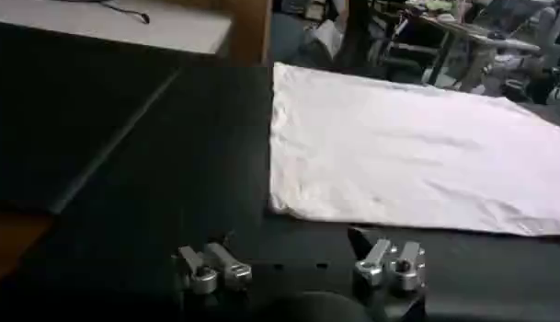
In the actual world, the point at [36, 230] is how far from the point at [60, 70]? Use mm. Use a full sentence. -> The distance from the point at [36, 230] to the point at [60, 70] is 359 mm.
what depth is the point at [207, 185] at
Use mm. Use a full sentence. -> The distance from the camera to the point at [207, 185] is 331 mm.
Camera-to-point at [558, 235] range? Use mm. Use a full sentence. -> Measured from the camera, the point at [558, 235] is 360 mm away.
Quick check: how far is the point at [558, 235] from the point at [207, 185]? Use mm. Use a full sentence. -> The point at [207, 185] lies at a distance from the point at [558, 235] of about 417 mm.
